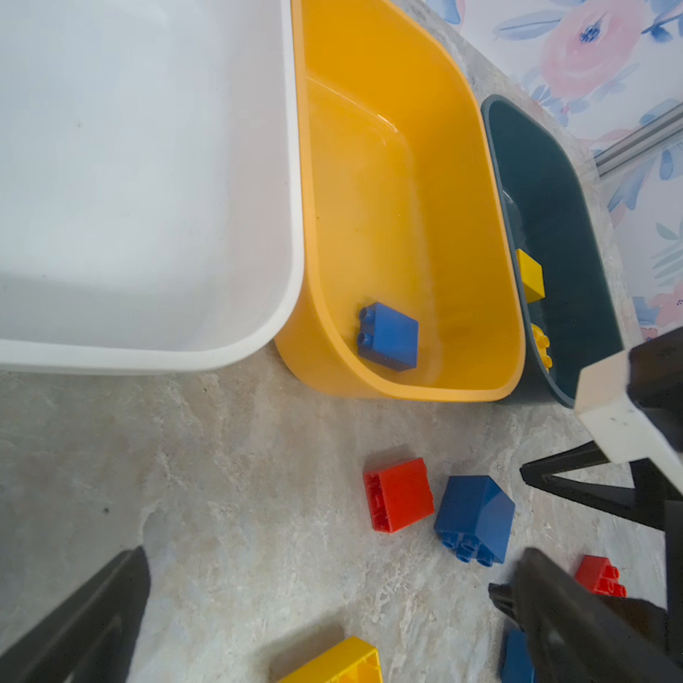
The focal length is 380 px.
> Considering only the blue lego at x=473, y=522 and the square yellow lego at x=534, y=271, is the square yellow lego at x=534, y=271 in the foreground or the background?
the background
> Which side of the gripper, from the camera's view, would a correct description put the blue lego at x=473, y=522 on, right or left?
right
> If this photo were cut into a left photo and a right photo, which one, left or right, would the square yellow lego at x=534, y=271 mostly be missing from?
left
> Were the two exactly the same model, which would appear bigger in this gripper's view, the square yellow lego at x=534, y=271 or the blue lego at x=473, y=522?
the blue lego
